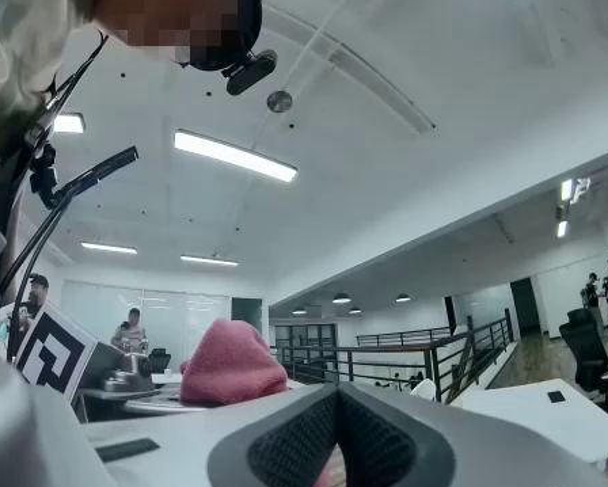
Is the surface at (240, 130) farther from the camera than the surface at (249, 309), or is it the other way around? Use a full sentence.

Of the two, the surface at (240, 130) and the surface at (249, 309), the farther is the surface at (249, 309).

State how much farther from the camera the surface at (363, 319) is than the surface at (301, 232). No need to be exact. Use a full sentence.

Seen from the camera, the surface at (363, 319) lies further off than the surface at (301, 232) by about 2.9 m.

What's the camera's distance to the surface at (376, 217)? No need to be exact. Use a full sentence.

In camera coordinates, the surface at (376, 217) has a depth of 2.6 m.

Is the surface at (311, 140) in front of the surface at (310, 239), as seen from the camera? Yes or no?

Yes.

how far between the surface at (301, 232) and the surface at (310, 239)
No need to be exact. Use a full sentence.

The 3D distance between the surface at (301, 232) and the surface at (310, 239) comes to 0.4 m.

Find the distance between the surface at (311, 140) and the surface at (249, 309). No need to be exact. Use a full sentence.

The estimated distance from the surface at (249, 309) to the surface at (311, 140) is 4.7 m.

Checking: how far is the surface at (376, 217) from the surface at (363, 319)? No need to be exact. Use a full sentence.

As the crow flies, the surface at (376, 217) to the surface at (363, 319) is 5.9 m.

